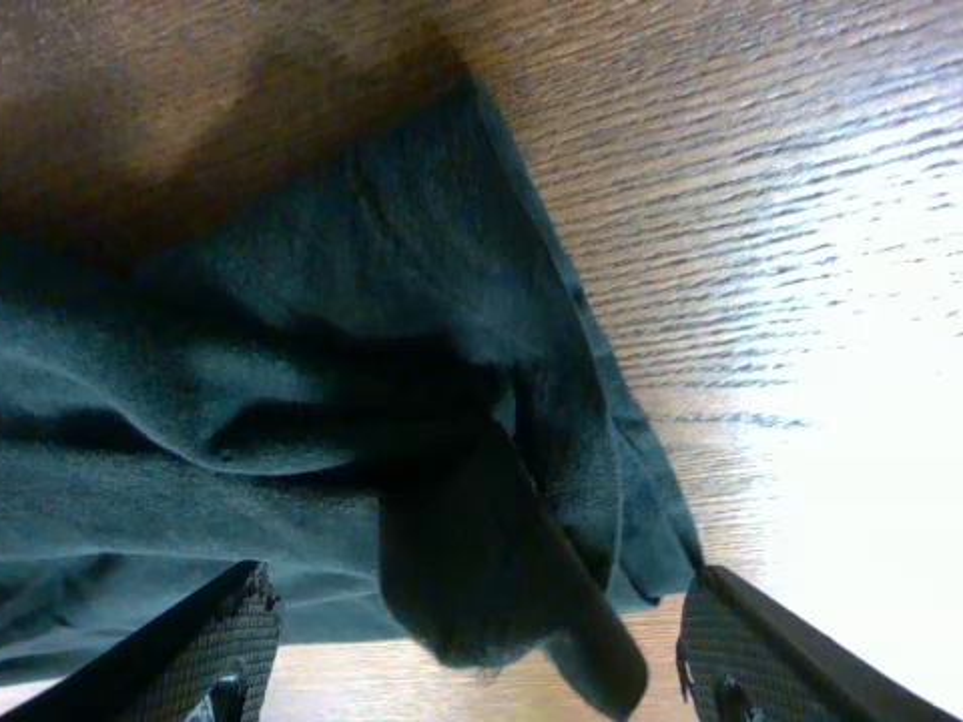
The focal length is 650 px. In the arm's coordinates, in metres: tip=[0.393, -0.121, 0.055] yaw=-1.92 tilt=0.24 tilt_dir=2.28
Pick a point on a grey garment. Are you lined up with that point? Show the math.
Grey garment: at (253, 440)
Going straight down, the gripper lands at: (508, 373)
Error right in the image: about -0.056 m
Error up in the image: about -0.017 m
Image right, in the arm's axes = (cos(yaw), sin(yaw)) = (cos(-1.92), sin(-1.92)) = (-0.342, -0.940)
Image up, in the arm's axes = (-sin(yaw), cos(yaw)) = (0.940, -0.342)
Move = error right * image right + error up * image up = -0.056 * (-0.342, -0.940) + (-0.017) * (0.940, -0.342) = (0.003, 0.058) m
Target = tip + move = (0.393, -0.121) + (0.003, 0.058) = (0.396, -0.063) m
Distance to move = sqrt(0.003^2 + 0.058^2) = 0.058 m
Lined up (within 0.02 m)? 0.058 >= 0.02, so no
